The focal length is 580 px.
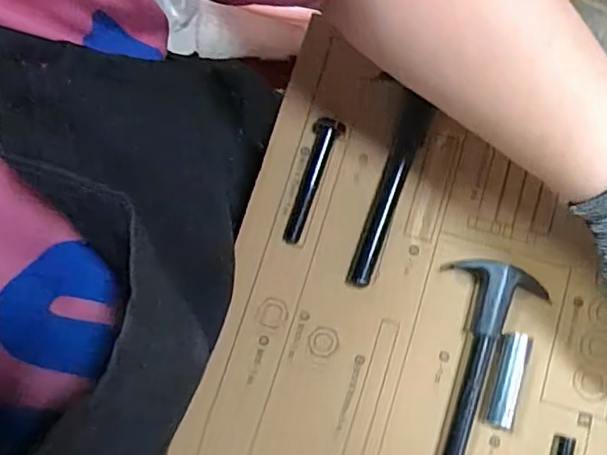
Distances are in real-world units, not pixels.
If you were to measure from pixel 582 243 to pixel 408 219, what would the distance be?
0.103m

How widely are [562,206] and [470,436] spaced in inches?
5.66

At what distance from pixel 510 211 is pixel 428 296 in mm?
71

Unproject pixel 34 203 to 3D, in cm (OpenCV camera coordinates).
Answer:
(-9.3, -0.8, 21.7)

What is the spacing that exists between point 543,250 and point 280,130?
17.2 cm

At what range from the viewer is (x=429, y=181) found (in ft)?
1.123

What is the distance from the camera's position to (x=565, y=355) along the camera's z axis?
12.33 inches

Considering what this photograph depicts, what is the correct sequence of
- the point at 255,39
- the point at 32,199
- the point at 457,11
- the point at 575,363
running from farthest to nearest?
the point at 255,39, the point at 575,363, the point at 457,11, the point at 32,199

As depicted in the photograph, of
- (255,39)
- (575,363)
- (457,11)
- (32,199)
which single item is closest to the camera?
(32,199)

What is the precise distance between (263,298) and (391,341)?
77 mm

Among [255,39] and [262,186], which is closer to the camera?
[262,186]

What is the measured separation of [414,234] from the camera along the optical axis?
33.9 centimetres

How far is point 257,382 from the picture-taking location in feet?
1.094

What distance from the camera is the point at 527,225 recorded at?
0.331 meters

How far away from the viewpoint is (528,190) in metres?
0.334

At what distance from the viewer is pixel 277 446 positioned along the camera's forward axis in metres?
0.324

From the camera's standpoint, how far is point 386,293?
0.333 m

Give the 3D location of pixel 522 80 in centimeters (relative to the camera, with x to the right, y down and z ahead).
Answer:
(9.4, -6.3, 24.2)

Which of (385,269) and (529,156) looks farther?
(385,269)

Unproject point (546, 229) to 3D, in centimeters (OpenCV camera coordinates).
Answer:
(14.4, 0.1, 33.0)

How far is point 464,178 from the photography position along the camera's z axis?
1.114 feet

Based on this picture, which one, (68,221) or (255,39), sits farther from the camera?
(255,39)

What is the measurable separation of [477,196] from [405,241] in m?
0.051
